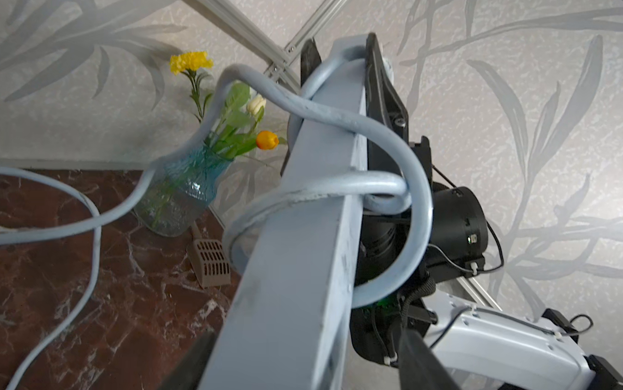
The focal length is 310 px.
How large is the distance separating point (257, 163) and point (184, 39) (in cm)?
37.2

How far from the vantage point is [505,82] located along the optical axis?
2.209 ft

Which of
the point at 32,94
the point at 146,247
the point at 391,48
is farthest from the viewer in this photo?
the point at 391,48

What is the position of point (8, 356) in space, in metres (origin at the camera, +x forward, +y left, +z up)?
(0.346, 0.329, -0.162)

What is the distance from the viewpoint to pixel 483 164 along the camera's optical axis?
698 mm

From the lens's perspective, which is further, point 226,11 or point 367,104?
point 226,11

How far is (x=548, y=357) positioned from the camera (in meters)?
0.306

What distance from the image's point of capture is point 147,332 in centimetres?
48.2

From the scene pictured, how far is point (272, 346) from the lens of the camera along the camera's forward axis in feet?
0.244

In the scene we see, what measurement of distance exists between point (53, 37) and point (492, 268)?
0.889m

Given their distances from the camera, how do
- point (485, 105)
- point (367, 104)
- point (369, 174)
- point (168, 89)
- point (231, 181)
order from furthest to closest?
point (231, 181) → point (485, 105) → point (168, 89) → point (367, 104) → point (369, 174)

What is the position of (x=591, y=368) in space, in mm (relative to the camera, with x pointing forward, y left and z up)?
(314, -270, -155)

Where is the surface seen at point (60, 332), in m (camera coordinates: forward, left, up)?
(0.395, 0.313, -0.158)

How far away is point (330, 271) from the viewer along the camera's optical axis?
85 millimetres

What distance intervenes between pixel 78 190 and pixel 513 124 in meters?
0.875

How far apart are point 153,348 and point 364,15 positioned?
78.8 cm

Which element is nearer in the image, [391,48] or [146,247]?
[146,247]

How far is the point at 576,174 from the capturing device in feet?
2.119

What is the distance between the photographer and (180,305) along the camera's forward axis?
1.823 feet

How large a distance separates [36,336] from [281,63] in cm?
67.6

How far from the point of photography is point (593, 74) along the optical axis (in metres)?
0.623

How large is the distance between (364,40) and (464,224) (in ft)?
0.553
